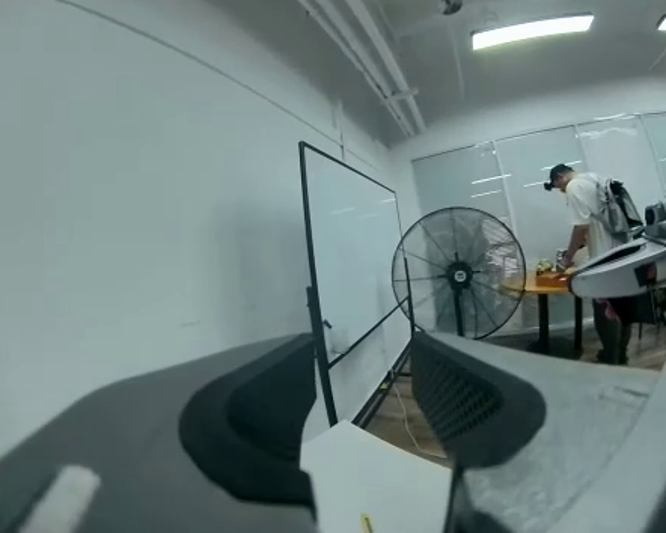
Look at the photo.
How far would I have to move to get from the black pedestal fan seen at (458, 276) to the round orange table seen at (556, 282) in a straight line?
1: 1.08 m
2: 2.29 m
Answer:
1
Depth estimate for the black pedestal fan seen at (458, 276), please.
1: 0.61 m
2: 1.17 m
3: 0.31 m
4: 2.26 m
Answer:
2
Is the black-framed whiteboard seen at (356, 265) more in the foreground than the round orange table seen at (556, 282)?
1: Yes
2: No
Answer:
1
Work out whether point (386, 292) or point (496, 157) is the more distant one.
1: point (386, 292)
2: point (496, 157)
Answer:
2
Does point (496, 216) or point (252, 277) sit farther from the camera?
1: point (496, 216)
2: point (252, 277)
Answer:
1
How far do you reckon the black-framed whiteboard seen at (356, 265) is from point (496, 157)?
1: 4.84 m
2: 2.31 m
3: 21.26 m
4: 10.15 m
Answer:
2
